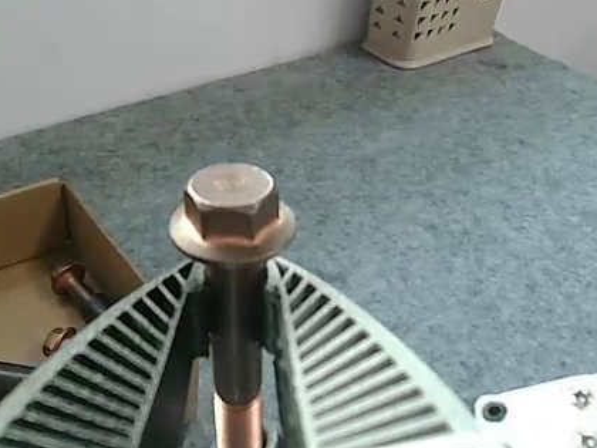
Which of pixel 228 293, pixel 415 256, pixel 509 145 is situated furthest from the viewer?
pixel 509 145

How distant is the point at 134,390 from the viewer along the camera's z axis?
0.096 meters

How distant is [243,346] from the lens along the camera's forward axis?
12.9 cm

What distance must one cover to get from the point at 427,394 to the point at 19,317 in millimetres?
306

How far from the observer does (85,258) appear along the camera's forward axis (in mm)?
377

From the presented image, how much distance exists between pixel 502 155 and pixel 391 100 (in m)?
0.111

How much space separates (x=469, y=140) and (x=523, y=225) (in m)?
0.110

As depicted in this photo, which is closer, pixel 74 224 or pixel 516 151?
pixel 74 224

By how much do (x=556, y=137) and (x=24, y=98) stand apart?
44.0cm

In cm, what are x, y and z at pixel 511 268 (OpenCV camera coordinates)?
(13.6, 2.8, 43.1)

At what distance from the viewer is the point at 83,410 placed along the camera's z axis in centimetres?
8.9

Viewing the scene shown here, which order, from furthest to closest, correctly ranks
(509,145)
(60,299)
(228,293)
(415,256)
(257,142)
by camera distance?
(509,145) → (257,142) → (415,256) → (60,299) → (228,293)

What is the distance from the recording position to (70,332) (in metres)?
0.330

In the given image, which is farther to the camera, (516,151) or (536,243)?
(516,151)

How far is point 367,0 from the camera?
25.68 inches

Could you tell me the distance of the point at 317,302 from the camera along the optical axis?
11.4 centimetres

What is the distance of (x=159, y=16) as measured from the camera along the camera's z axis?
0.505 meters

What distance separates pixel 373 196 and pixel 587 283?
0.147m

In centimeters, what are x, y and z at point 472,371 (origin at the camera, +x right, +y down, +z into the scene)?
(9.3, 7.9, 36.1)

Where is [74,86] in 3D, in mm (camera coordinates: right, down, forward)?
(-177, -109, 490)

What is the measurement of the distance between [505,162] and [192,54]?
27.6 centimetres

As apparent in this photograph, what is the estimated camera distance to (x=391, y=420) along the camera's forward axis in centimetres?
8.9

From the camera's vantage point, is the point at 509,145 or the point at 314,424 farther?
the point at 509,145
